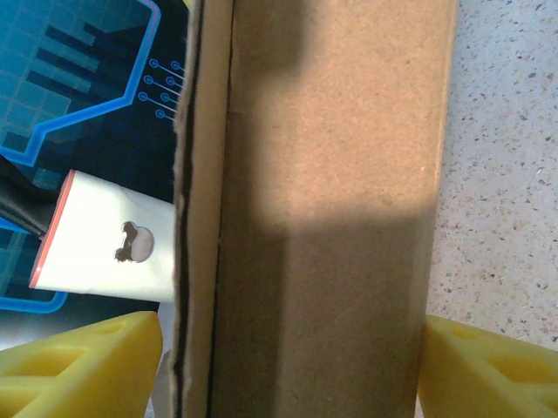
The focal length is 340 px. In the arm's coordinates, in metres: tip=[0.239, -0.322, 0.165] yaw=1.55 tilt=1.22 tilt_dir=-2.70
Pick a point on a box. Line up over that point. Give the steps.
Box: at (315, 244)
Spot straight below the gripper: (283, 333)
Gap right in the picture ≈ 0.025 m
Gap up in the picture ≈ 0.016 m
Picture right, in the arm's axes = (cos(yaw), sin(yaw)) = (cos(1.55), sin(1.55)) = (0.021, 1.000)
Picture up, in the arm's axes = (-sin(yaw), cos(yaw)) = (-1.000, 0.021)
Move = gap right × picture right + gap up × picture up = 0.025 × (0.021, 1.000) + 0.016 × (-1.000, 0.021) = (-0.015, 0.025) m
New position = tip + move = (0.239, -0.322) + (-0.015, 0.025) = (0.224, -0.297) m
Length of the move = √((-0.015)² + 0.025²) = 0.029 m
Lined up before the move (within 0.02 m)? 0.029 ≥ 0.02, so no
